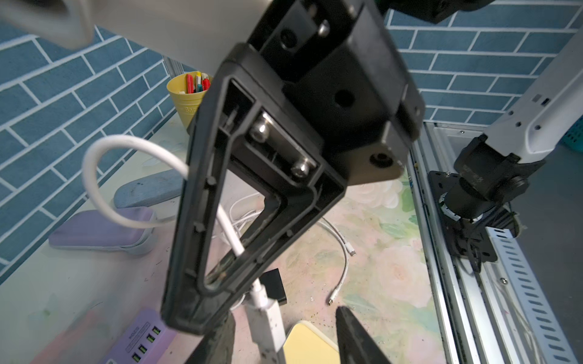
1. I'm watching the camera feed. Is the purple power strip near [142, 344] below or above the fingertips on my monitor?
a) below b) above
a) below
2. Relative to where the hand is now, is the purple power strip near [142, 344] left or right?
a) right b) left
b) left
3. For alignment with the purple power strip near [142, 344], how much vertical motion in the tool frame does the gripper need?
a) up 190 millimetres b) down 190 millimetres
b) down 190 millimetres
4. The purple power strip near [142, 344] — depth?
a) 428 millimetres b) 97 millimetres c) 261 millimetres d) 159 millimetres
c) 261 millimetres
